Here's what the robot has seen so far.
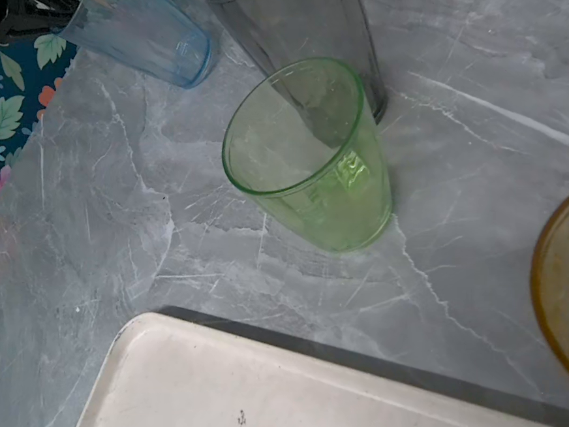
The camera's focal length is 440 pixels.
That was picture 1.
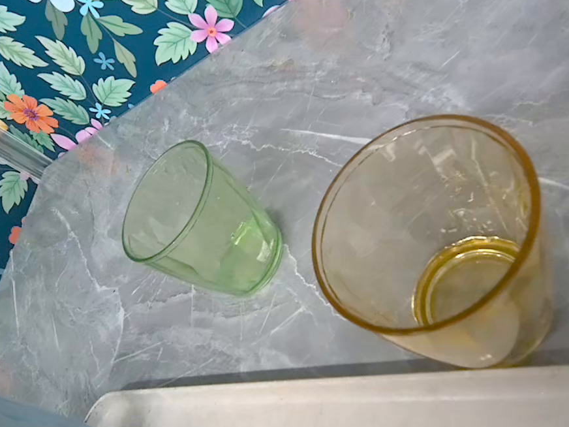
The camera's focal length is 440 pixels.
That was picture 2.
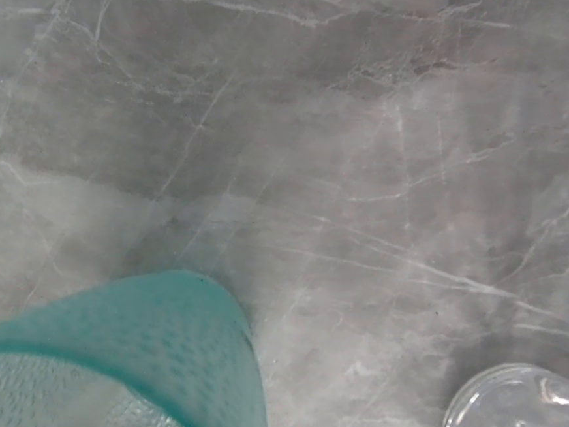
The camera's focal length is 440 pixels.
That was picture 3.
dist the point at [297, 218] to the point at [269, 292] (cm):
3.0
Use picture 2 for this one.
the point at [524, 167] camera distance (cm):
14.7
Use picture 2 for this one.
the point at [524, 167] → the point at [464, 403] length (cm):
11.4
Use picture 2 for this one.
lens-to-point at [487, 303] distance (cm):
13.5
